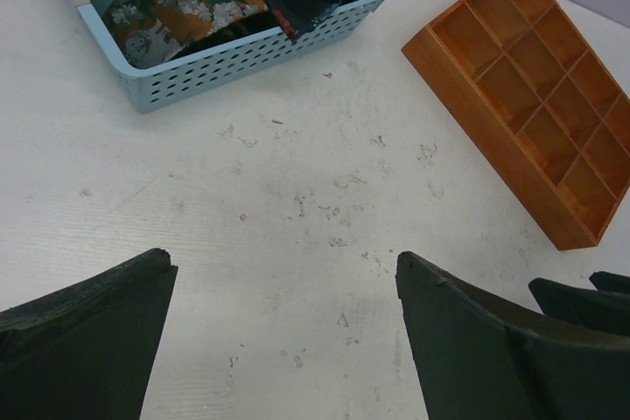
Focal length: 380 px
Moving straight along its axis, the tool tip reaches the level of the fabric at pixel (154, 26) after 22 cm.
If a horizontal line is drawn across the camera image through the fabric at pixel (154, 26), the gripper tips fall below it.
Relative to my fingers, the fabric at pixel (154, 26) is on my left.
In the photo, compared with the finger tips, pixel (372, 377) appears lower.
